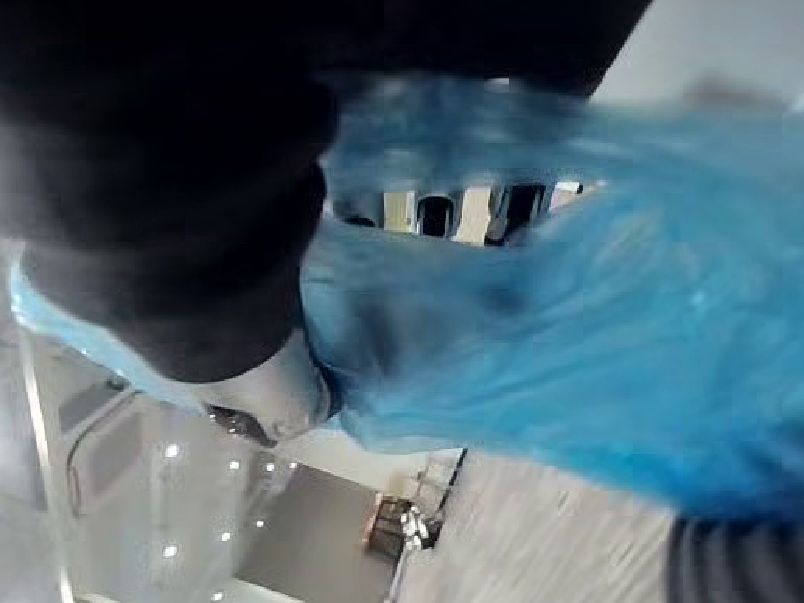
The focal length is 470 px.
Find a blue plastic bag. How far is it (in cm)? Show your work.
Location: (672, 347)
Edges: (587, 475), (608, 110)
Apparent span = √((608 − 587)² + (475 − 110)²) = 366 px
Physical span ≈ 10.2 cm
Depth = focal length × physical span ÷ apparent span = 470 × 10.2 ÷ 366 = 13.1 cm
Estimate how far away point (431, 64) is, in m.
0.11
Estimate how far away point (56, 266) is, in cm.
6.7
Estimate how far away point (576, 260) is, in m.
0.13
